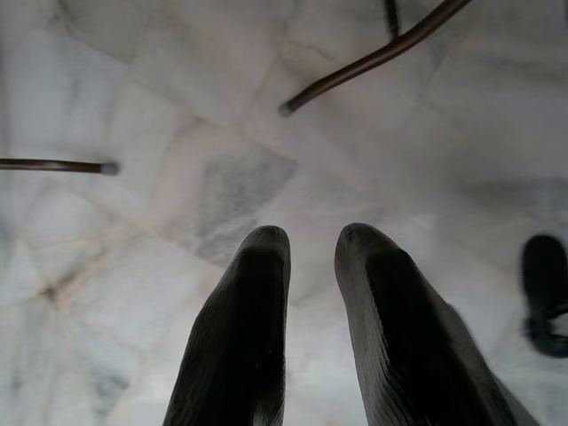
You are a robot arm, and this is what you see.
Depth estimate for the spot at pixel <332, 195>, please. Roughly 68.0 centimeters.
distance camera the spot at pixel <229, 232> Roughly 72.0 centimeters.
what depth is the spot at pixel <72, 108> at Roughly 83.5 centimeters.
